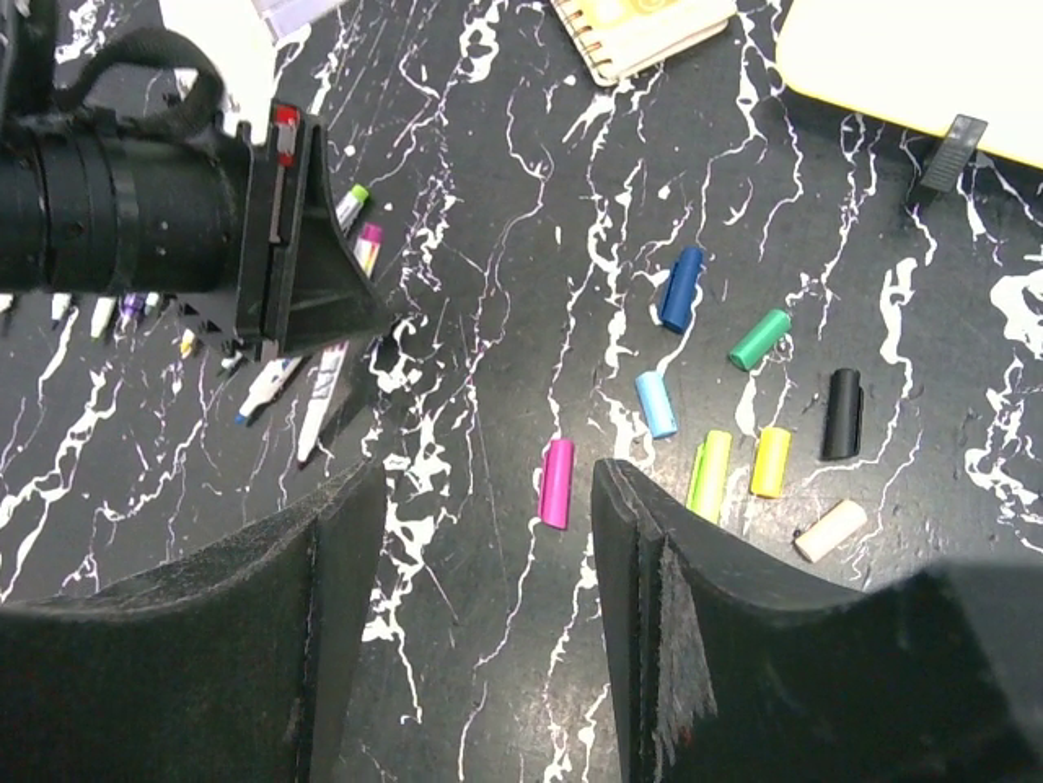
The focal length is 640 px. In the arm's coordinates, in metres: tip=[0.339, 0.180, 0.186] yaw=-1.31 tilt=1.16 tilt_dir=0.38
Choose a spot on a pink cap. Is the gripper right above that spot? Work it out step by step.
Pink cap: pixel (556, 493)
Spot straight below the gripper: (585, 521)
Error right in the image ≈ -0.012 m
Error up in the image ≈ 0.013 m
Image right, in the arm's axes = (cos(yaw), sin(yaw)) = (cos(-1.31), sin(-1.31)) = (0.258, -0.966)
Image up, in the arm's axes = (-sin(yaw), cos(yaw)) = (0.966, 0.258)
Move = error right × image right + error up × image up = -0.012 × (0.258, -0.966) + 0.013 × (0.966, 0.258) = (0.009, 0.015) m
Goal = tip + move = (0.339, 0.180) + (0.009, 0.015) = (0.348, 0.195) m
Distance to move = √(0.009² + 0.015²) = 0.017 m
Lined up (within 0.02 m)? 0.017 < 0.02, so yes
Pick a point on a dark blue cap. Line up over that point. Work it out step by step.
Dark blue cap: pixel (675, 309)
Spot straight below the gripper: (585, 521)
Error right in the image ≈ 0.048 m
Error up in the image ≈ 0.099 m
Image right, in the arm's axes = (cos(yaw), sin(yaw)) = (cos(-1.31), sin(-1.31)) = (0.258, -0.966)
Image up, in the arm's axes = (-sin(yaw), cos(yaw)) = (0.966, 0.258)
Move = error right × image right + error up × image up = 0.048 × (0.258, -0.966) + 0.099 × (0.966, 0.258) = (0.108, -0.021) m
Goal = tip + move = (0.339, 0.180) + (0.108, -0.021) = (0.447, 0.159) m
Distance to move = √(0.108² + (-0.021)²) = 0.110 m
Lined up already (within 0.02 m)? 0.110 ≥ 0.02, so no
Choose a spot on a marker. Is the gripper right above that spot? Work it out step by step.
Marker: pixel (251, 406)
Spot straight below the gripper: (585, 521)
Error right in the image ≈ -0.182 m
Error up in the image ≈ 0.064 m
Image right, in the arm's axes = (cos(yaw), sin(yaw)) = (cos(-1.31), sin(-1.31)) = (0.258, -0.966)
Image up, in the arm's axes = (-sin(yaw), cos(yaw)) = (0.966, 0.258)
Move = error right × image right + error up × image up = -0.182 × (0.258, -0.966) + 0.064 × (0.966, 0.258) = (0.015, 0.192) m
Goal = tip + move = (0.339, 0.180) + (0.015, 0.192) = (0.354, 0.372) m
Distance to move = √(0.015² + 0.192²) = 0.193 m
Lined up (within 0.02 m)? 0.193 ≥ 0.02, so no
